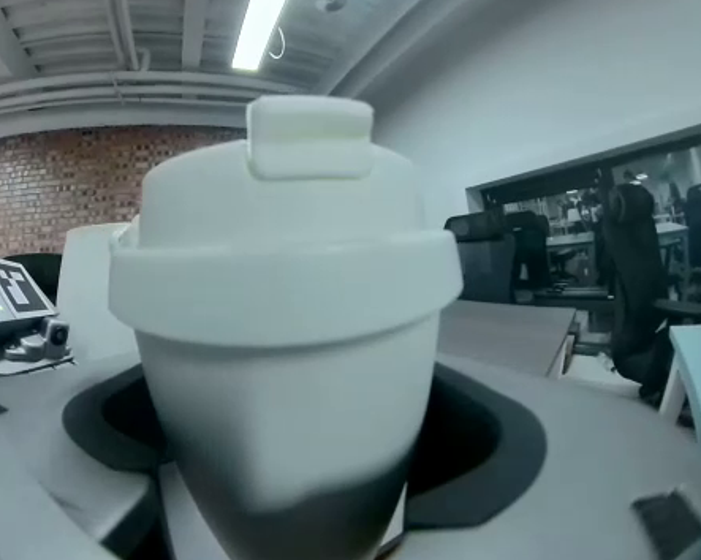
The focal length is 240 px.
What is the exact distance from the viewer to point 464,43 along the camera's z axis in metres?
1.241

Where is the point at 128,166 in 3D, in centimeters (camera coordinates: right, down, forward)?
(-185.8, -89.4, 131.0)

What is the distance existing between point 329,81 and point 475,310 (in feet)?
6.234

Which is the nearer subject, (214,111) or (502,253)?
(502,253)

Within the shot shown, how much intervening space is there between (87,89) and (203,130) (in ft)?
3.616

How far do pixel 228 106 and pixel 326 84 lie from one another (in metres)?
1.015

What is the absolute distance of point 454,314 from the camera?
3.081ft

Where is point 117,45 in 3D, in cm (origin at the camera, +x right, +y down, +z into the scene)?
(-149.5, -152.7, 59.7)

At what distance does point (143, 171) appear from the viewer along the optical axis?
1.394 meters

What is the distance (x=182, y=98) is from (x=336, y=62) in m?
1.359

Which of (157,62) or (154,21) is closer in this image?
(154,21)

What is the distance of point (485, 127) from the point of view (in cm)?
142.5

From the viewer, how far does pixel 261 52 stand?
99.4cm

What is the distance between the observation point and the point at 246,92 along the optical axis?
4.909ft

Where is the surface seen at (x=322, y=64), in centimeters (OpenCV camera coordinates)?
(-17.6, -210.7, 175.4)

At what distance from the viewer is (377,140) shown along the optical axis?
2.199m

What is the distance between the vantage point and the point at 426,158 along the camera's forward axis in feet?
6.121

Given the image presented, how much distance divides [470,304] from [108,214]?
254.7cm

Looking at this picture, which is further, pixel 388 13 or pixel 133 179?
pixel 133 179

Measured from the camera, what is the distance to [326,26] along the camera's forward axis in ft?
4.226

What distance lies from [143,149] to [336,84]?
1810mm
